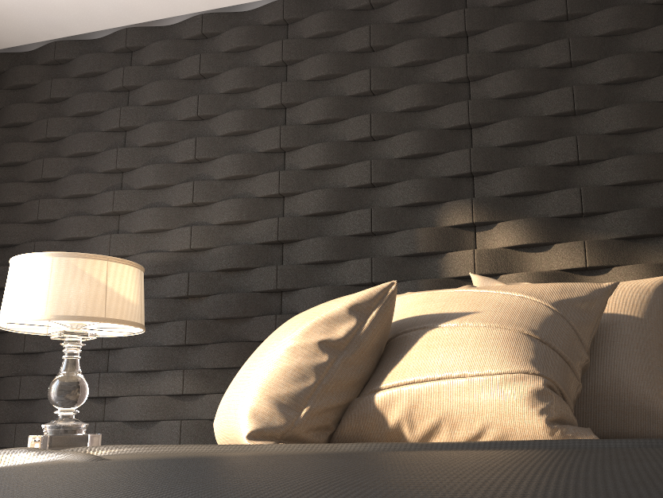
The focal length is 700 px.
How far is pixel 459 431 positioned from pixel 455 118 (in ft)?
5.18

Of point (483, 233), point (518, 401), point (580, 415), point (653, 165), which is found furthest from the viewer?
point (483, 233)

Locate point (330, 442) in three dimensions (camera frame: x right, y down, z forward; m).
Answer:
(0.00, 0.43, 1.54)

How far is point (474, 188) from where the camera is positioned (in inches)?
104

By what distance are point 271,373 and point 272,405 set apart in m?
0.08

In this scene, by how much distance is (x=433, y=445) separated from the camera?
113 centimetres

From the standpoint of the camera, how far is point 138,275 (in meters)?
2.56

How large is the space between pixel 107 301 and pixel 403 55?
1.48 meters

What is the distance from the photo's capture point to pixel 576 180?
2.50 meters

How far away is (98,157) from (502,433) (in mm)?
2532

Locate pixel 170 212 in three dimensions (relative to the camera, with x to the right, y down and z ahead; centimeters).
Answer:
(-68, -16, 311)

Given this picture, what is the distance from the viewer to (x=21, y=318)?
234 cm

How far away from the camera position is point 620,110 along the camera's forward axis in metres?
2.46

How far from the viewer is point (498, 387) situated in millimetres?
1378

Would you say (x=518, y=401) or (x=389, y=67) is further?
(x=389, y=67)

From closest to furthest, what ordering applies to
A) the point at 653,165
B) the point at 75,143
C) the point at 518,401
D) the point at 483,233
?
1. the point at 518,401
2. the point at 653,165
3. the point at 483,233
4. the point at 75,143

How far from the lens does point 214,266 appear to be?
2.97m

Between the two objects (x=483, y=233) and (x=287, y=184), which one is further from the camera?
(x=287, y=184)

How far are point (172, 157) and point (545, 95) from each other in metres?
1.63

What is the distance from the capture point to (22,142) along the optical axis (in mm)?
3540

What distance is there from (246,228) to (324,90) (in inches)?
26.3

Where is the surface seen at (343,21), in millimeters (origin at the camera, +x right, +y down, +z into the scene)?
(56, -967, 2995)
